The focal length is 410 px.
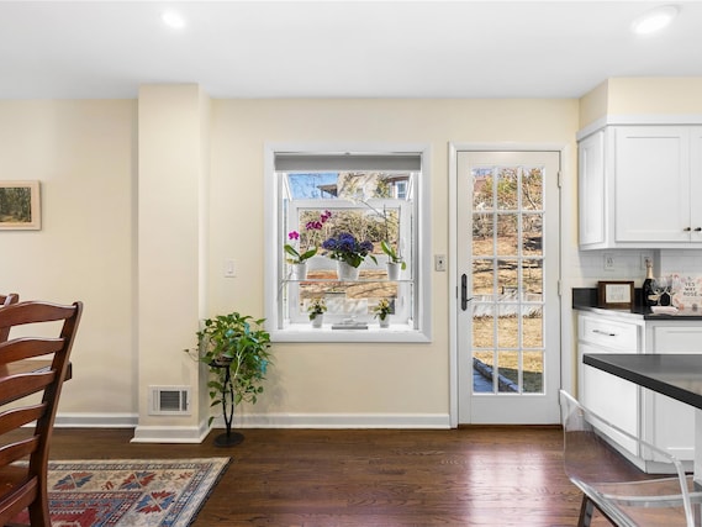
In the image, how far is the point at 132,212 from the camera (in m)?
3.06

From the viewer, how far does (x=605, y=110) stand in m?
2.74

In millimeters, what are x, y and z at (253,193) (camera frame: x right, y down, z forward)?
(-727, -524, 3039)

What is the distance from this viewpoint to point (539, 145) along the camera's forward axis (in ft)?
9.92

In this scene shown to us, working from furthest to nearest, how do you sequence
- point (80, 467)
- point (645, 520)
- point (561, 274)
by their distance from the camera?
1. point (561, 274)
2. point (80, 467)
3. point (645, 520)

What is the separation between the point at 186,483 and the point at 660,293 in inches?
125

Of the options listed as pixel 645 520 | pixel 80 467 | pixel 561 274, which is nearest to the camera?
pixel 645 520

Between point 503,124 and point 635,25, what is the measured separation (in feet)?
3.24

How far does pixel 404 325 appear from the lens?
326 cm

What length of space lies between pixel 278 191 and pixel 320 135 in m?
0.55

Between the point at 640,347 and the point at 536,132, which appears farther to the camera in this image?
the point at 536,132

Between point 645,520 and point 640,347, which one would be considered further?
point 640,347

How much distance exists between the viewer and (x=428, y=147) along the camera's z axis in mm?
3038

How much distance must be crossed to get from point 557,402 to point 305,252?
2196 millimetres

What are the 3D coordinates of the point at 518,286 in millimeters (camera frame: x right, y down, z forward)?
(1244, 174, 3043)

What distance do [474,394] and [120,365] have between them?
2650mm

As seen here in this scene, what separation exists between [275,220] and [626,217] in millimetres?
2418

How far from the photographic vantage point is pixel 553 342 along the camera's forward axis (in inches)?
119

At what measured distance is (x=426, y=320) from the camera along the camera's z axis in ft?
9.92

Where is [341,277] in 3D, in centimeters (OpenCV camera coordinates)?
(-8, 11, 317)

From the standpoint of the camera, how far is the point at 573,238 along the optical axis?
302cm

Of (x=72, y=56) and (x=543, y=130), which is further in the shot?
(x=543, y=130)

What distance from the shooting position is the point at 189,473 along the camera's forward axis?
7.60 ft
